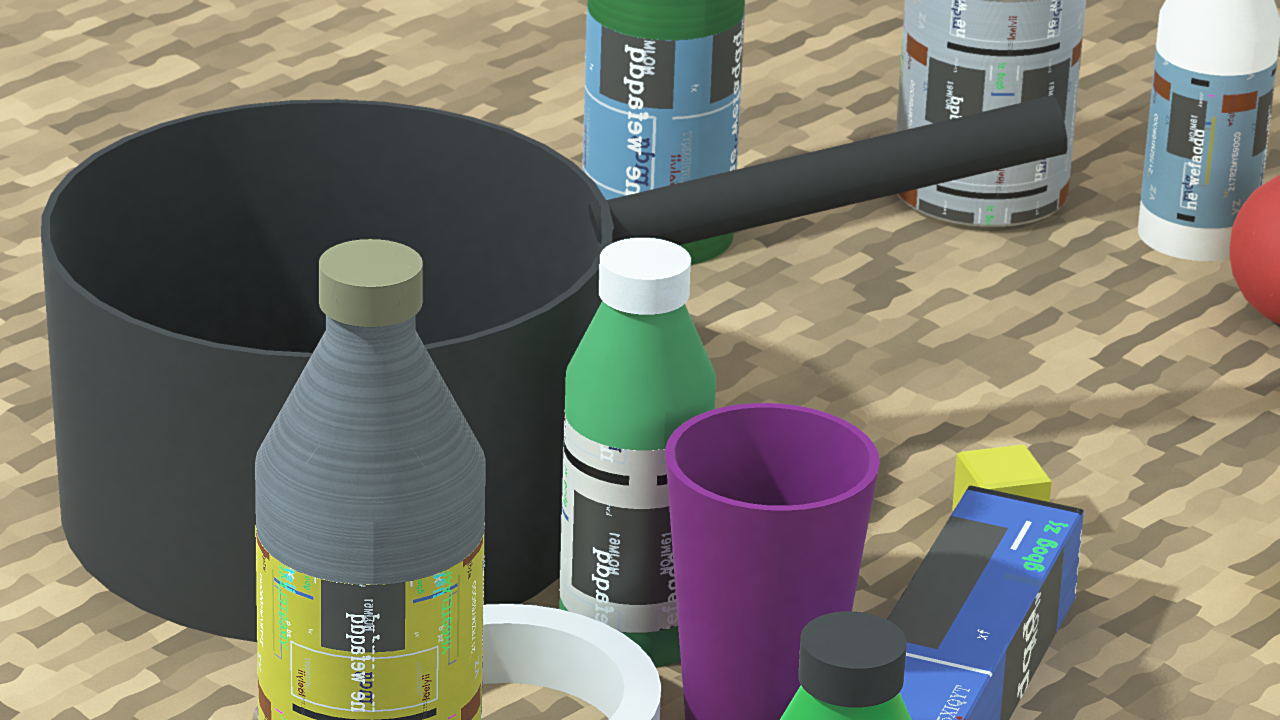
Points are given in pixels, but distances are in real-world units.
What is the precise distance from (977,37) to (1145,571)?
0.928ft

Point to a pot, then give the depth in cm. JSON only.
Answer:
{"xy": [248, 276], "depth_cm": 155.4}

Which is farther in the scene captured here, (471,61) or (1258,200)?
(471,61)

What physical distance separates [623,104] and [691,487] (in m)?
0.357

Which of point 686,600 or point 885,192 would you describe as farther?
point 885,192

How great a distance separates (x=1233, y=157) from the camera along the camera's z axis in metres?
1.671

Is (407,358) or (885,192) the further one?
(885,192)

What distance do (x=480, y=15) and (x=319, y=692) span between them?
70.8cm

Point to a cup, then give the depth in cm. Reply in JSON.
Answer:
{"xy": [761, 550], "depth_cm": 131.2}

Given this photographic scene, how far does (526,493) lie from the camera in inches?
55.97

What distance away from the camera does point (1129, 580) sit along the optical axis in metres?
1.470

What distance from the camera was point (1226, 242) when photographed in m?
1.690

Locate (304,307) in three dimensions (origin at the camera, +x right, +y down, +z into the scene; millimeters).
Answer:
(-127, -20, 1567)

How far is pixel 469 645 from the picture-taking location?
48.69 inches

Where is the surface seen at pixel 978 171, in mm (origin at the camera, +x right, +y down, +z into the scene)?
(121, -68, 1479)

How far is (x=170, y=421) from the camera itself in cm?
138.3

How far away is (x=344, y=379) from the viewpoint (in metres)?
1.193

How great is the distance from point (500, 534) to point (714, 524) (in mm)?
129

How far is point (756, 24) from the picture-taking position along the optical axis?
1887mm
